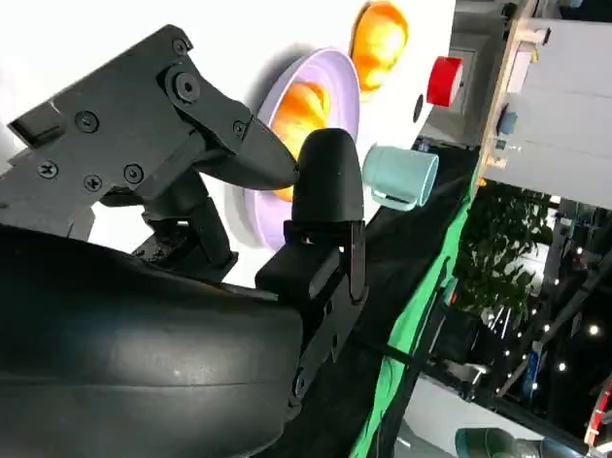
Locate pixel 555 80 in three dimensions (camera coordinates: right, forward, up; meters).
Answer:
(1.187, 1.791, 0.712)

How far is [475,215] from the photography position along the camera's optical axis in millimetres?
3463

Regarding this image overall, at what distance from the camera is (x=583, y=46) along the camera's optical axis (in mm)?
1661

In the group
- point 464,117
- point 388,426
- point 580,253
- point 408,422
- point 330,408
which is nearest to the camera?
point 330,408

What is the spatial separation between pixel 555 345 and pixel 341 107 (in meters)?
4.936

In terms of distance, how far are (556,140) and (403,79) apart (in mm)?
1833

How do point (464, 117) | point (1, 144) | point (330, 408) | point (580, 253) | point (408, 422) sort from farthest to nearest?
1. point (580, 253)
2. point (464, 117)
3. point (408, 422)
4. point (330, 408)
5. point (1, 144)

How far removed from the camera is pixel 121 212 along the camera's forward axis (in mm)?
222

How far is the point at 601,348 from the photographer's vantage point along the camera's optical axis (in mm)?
3944

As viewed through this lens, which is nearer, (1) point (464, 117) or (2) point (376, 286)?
(2) point (376, 286)

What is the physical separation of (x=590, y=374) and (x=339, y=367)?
4452 millimetres

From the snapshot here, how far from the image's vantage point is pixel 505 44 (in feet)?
5.156

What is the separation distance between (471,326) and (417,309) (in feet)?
7.124

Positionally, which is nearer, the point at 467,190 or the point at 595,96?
the point at 467,190

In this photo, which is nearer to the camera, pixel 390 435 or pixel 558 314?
pixel 390 435

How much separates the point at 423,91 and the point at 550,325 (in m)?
4.497

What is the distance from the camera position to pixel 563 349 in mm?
4148

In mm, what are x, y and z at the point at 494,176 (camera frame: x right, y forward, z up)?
(1146, 2294, 322)

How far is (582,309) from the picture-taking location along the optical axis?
13.374 ft

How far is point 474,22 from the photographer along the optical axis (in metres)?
1.600

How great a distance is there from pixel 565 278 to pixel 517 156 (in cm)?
272.0

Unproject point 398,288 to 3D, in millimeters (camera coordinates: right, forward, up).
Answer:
(227, 931, -147)

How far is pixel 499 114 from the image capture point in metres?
1.884
